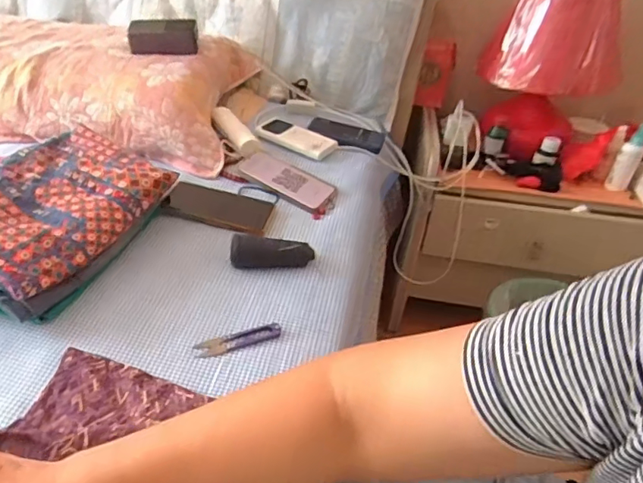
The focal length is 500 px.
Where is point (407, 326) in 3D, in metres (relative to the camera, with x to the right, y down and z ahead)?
(0.201, 0.210, 1.286)

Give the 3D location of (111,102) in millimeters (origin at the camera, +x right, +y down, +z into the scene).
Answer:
(-365, -241, 833)

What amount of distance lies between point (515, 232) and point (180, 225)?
714mm

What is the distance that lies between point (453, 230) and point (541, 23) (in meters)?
0.416

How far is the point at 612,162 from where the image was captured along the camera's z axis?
110.1 centimetres

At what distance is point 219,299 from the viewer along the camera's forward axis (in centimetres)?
61.2

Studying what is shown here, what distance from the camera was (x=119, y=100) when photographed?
829 mm

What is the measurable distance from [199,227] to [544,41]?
2.503 feet

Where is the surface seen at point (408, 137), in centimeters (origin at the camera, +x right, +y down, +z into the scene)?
(18.7, -23.5, 121.0)

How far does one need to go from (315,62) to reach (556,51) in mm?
452

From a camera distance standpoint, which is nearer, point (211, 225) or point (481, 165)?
point (211, 225)

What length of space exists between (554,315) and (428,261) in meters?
0.876

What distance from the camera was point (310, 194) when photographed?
2.650ft

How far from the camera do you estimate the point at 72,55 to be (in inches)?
35.34

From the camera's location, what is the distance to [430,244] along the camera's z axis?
1.142m

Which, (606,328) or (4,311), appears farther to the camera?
(4,311)

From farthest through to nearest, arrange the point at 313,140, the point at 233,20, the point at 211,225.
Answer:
the point at 233,20, the point at 313,140, the point at 211,225

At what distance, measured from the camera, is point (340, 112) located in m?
1.060

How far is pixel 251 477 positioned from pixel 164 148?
0.626m

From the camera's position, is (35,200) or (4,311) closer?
(4,311)

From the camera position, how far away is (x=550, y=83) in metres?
1.080

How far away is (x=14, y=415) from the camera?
17.66 inches

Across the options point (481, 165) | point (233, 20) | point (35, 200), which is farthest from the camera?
point (481, 165)
